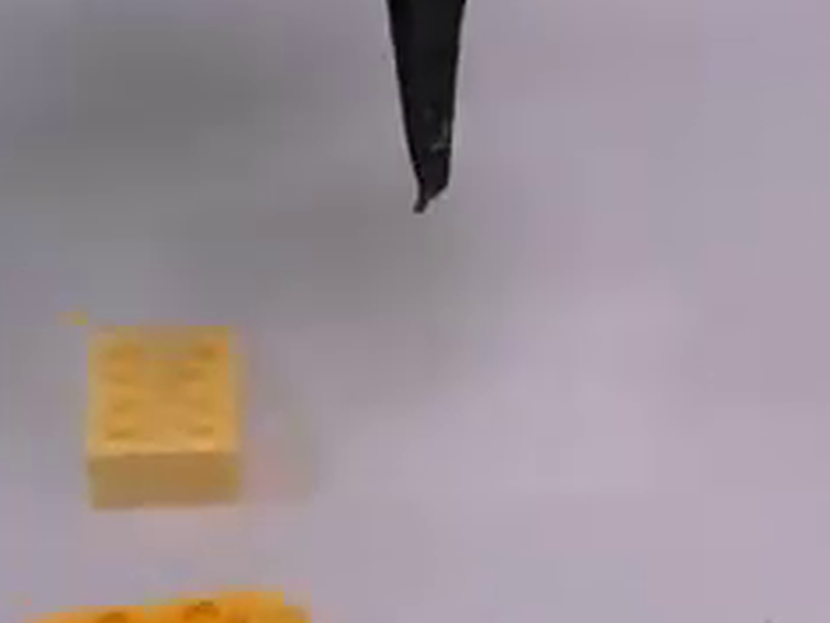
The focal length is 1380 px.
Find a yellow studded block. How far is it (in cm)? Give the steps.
Position in the image: (166, 383)
Opposite edges: (162, 330), (162, 502)
Apparent span = 502 - 330 = 172 px
Actual span ≈ 3.9 cm
Depth = focal length * actual span / apparent span = 1380 * 3.9 / 172 = 31.3 cm
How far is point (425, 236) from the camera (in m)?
0.371
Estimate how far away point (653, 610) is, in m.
0.305
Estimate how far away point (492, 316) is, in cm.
35.5
